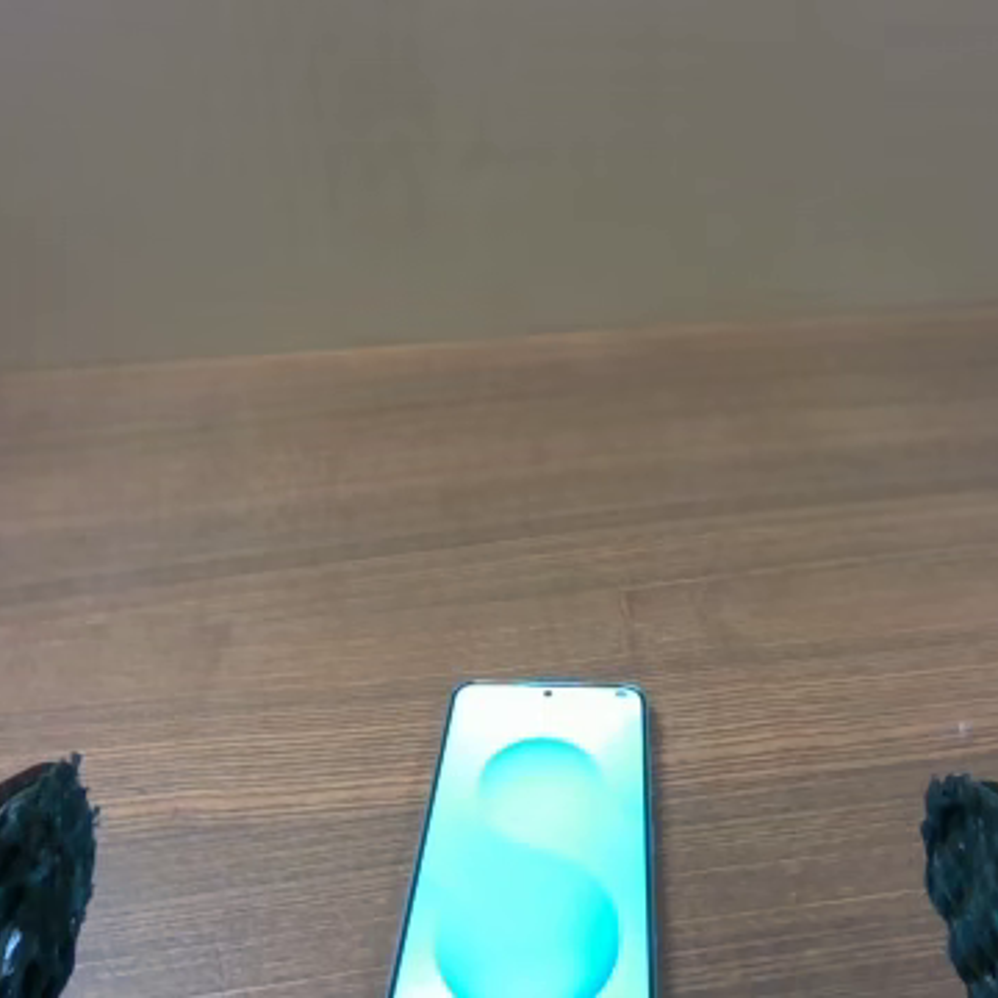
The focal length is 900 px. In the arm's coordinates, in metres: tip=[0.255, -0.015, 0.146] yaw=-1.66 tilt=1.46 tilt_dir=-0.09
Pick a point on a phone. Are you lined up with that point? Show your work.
Phone: pixel (533, 877)
Going straight down, the gripper lands: below the image
Offset right in the image ≈ -0.005 m
Offset up in the image ≈ 0.101 m
Image right, in the arm's axes = (cos(yaw), sin(yaw)) = (cos(-1.66), sin(-1.66)) = (-0.089, -0.996)
Image up, in the arm's axes = (-sin(yaw), cos(yaw)) = (0.996, -0.089)
Move = offset right · image right + offset up · image up = -0.005 · (-0.089, -0.996) + 0.101 · (0.996, -0.089) = (0.101, -0.004) m
Target = tip + move = (0.255, -0.015) + (0.101, -0.004) = (0.356, -0.019) m
Distance to move = √(0.101² + (-0.004)²) = 0.101 m
Lined up (within 0.02 m)? 0.101 ≥ 0.02, so no
